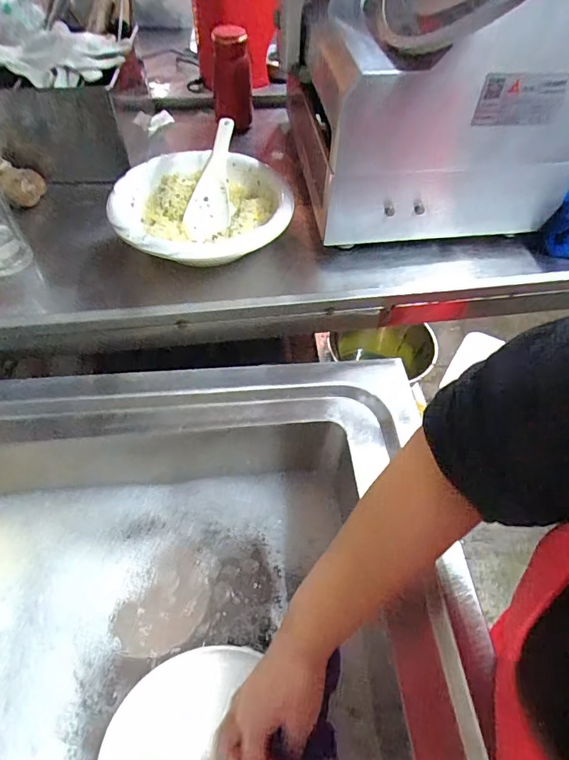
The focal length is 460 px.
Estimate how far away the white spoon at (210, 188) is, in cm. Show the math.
Opposite edges: (233, 121), (188, 239)
True span across the line of sight ≈ 18.2 cm
Apparent span = √((233 - 188)² + (239 - 121)²) = 126 px
Distance = focal length · true span / apparent span = 460 · 18.2 / 126 = 66.4 cm
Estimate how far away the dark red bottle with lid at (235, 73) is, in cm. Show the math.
Opposite edges: (229, 25), (236, 132)
True span across the line of sight ≈ 18.7 cm
Apparent span = √((236 - 229)² + (132 - 25)²) = 107 px
Distance = focal length · true span / apparent span = 460 · 18.7 / 107 = 80.4 cm
